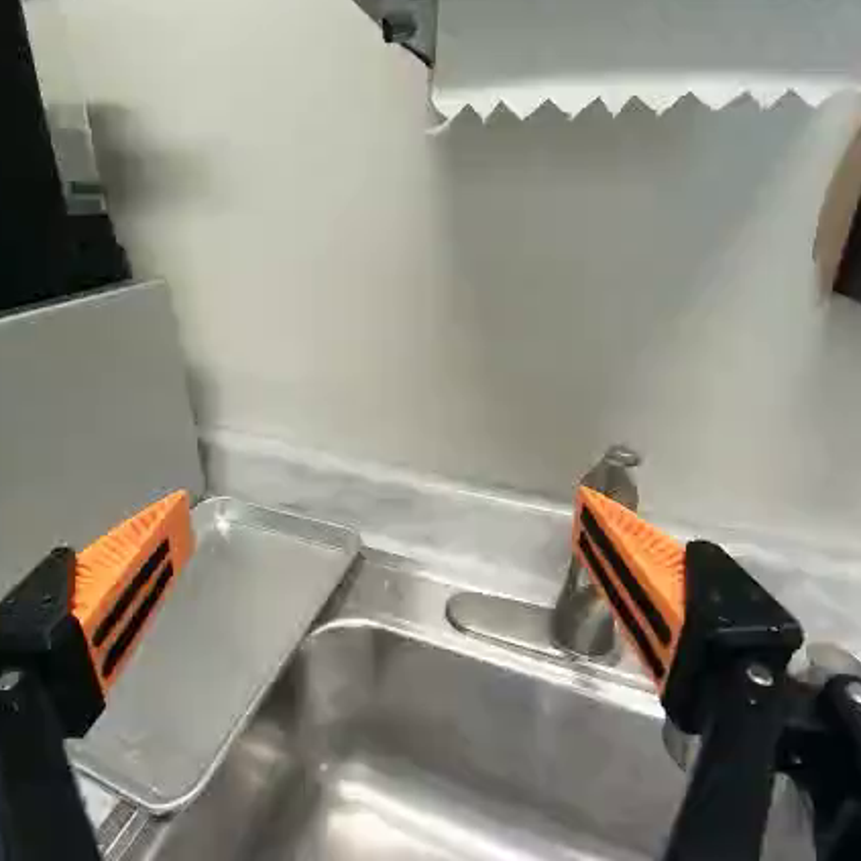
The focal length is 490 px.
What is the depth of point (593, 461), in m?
0.525
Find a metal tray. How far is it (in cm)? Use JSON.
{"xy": [253, 587], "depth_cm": 55.7}
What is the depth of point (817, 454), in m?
0.444
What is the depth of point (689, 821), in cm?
8.0
